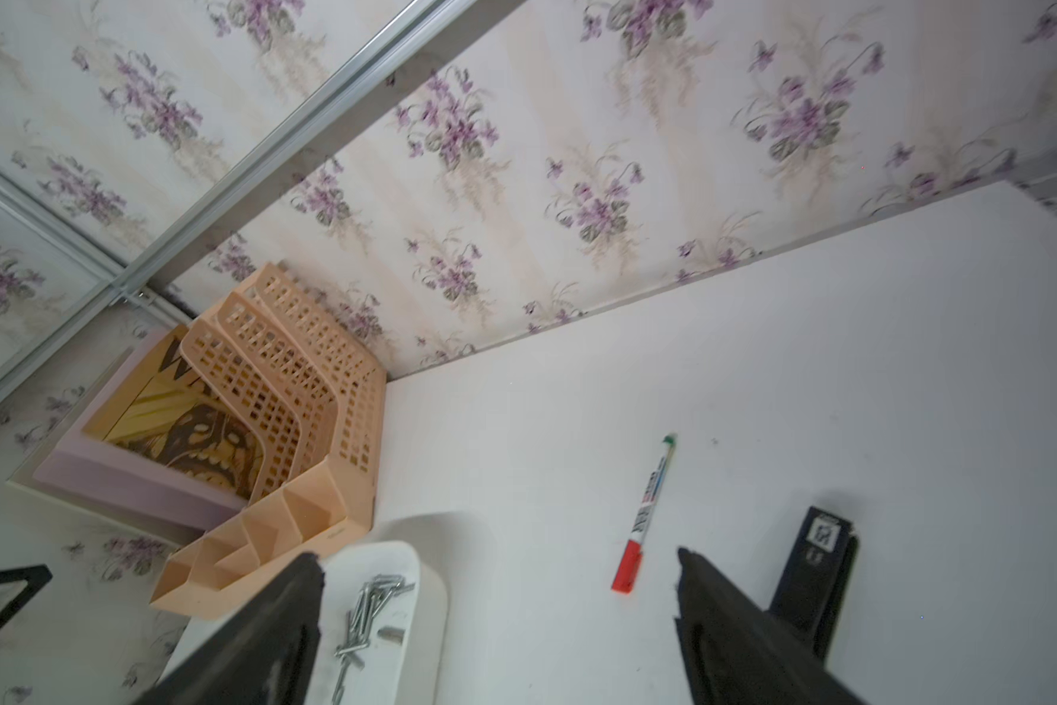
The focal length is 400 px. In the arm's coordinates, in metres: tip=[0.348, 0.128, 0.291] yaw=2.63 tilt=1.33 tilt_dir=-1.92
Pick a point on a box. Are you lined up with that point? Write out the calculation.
Box: at (433, 584)
Where the gripper would land if lowered straight down: below the picture
Gap right in the picture ≈ -0.229 m
Gap up in the picture ≈ 0.109 m
Picture right, in the arm's axes = (cos(yaw), sin(yaw)) = (cos(2.63), sin(2.63)) = (-0.872, 0.490)
Picture up, in the arm's axes = (-sin(yaw), cos(yaw)) = (-0.490, -0.872)
Move = gap right × picture right + gap up × picture up = -0.229 × (-0.872, 0.490) + 0.109 × (-0.490, -0.872) = (0.146, -0.207) m
New position = tip + move = (0.348, 0.128) + (0.146, -0.207) = (0.494, -0.079) m
Distance to move = √(0.146² + (-0.207)²) = 0.253 m
Lined up (within 0.02 m)? 0.253 ≥ 0.02, so no
